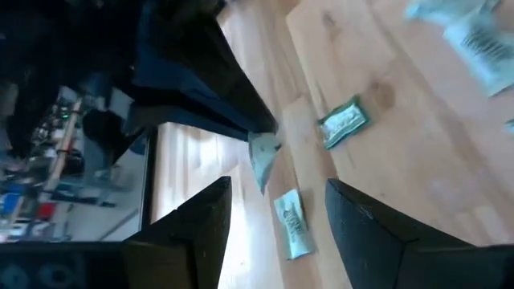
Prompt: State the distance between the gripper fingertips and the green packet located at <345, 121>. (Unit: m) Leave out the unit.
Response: 0.151

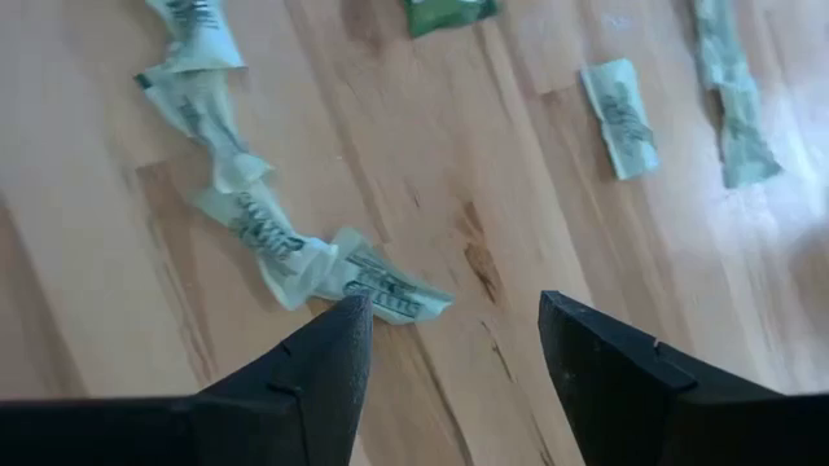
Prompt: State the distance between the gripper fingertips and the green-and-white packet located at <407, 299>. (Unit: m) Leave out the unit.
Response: 0.077

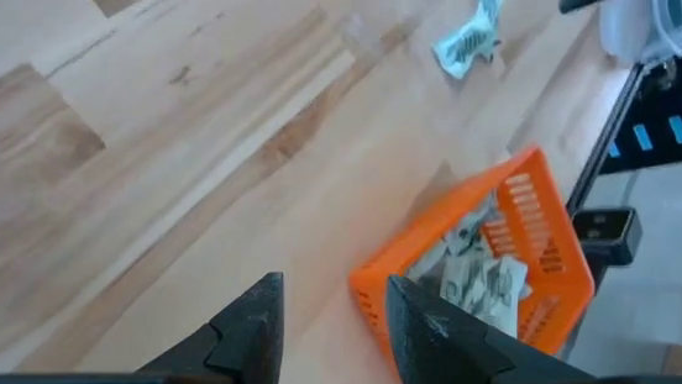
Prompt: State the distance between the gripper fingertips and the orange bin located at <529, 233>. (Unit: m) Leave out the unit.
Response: 0.223

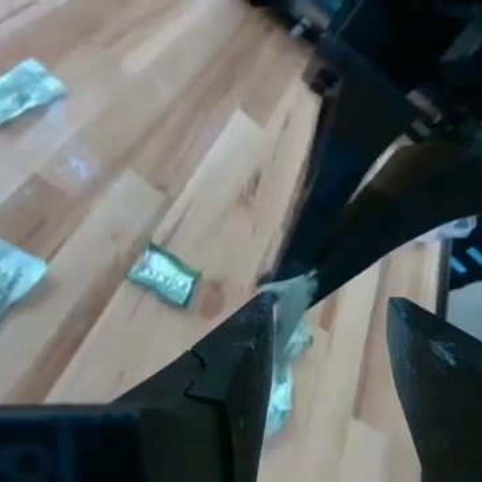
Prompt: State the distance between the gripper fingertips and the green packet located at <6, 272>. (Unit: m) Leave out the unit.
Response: 0.231

